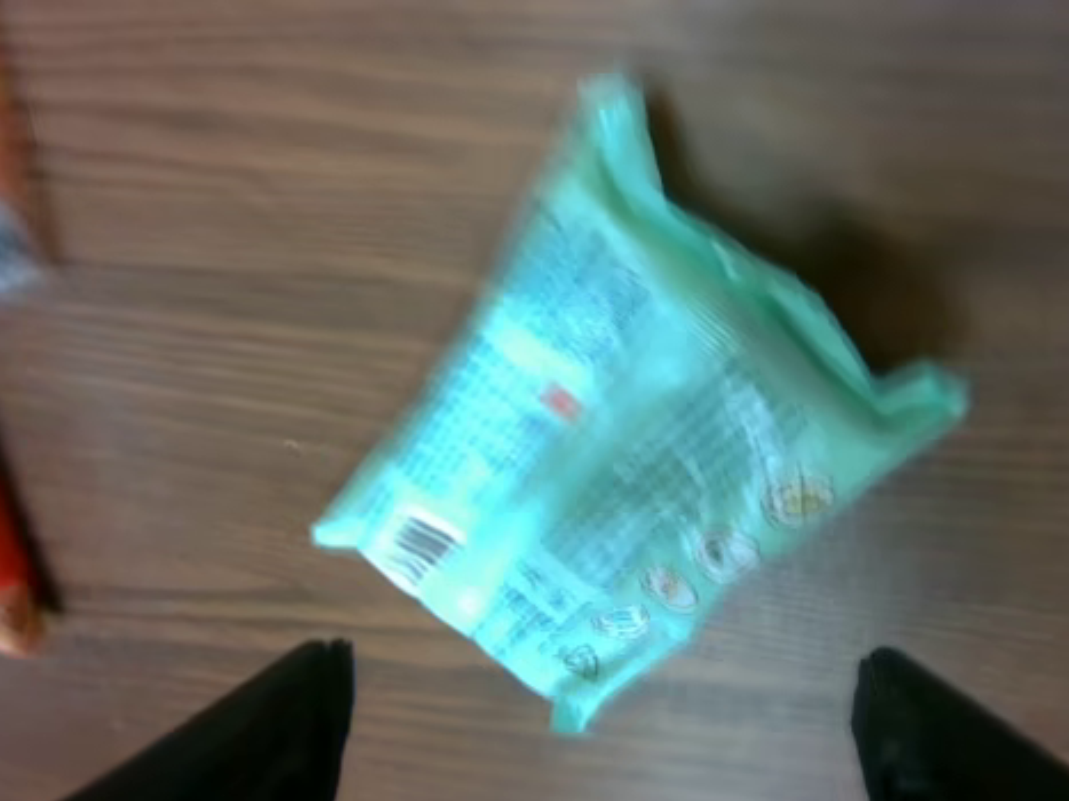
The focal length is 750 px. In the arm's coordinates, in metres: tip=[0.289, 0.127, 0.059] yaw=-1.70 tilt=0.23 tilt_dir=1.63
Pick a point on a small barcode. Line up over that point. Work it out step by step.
Small barcode: pixel (422, 543)
Spot straight below the gripper: (660, 502)
Offset right in the image ≈ -0.050 m
Offset up in the image ≈ -0.020 m
Image right, in the arm's axes = (cos(yaw), sin(yaw)) = (cos(-1.70), sin(-1.70)) = (-0.129, -0.992)
Image up, in the arm's axes = (-sin(yaw), cos(yaw)) = (0.992, -0.129)
Move = offset right × image right + offset up × image up = -0.050 × (-0.129, -0.992) + (-0.020) × (0.992, -0.129) = (-0.013, 0.052) m
Target = tip + move = (0.289, 0.127) + (-0.013, 0.052) = (0.276, 0.179) m
Length of the move = √((-0.013)² + 0.052²) = 0.054 m
Lined up to begin with (within 0.02 m)? 0.054 ≥ 0.02, so no
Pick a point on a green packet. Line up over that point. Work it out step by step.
Green packet: pixel (614, 435)
Spot straight below the gripper: (660, 502)
Offset right in the image ≈ -0.008 m
Offset up in the image ≈ 0.011 m
Image right, in the arm's axes = (cos(yaw), sin(yaw)) = (cos(-1.70), sin(-1.70)) = (-0.129, -0.992)
Image up, in the arm's axes = (-sin(yaw), cos(yaw)) = (0.992, -0.129)
Move = offset right × image right + offset up × image up = -0.008 × (-0.129, -0.992) + 0.011 × (0.992, -0.129) = (0.012, 0.007) m
Target = tip + move = (0.289, 0.127) + (0.012, 0.007) = (0.301, 0.134) m
Length of the move = √(0.012² + 0.007²) = 0.014 m
Lined up to begin with (within 0.02 m)? 0.014 < 0.02, so yes
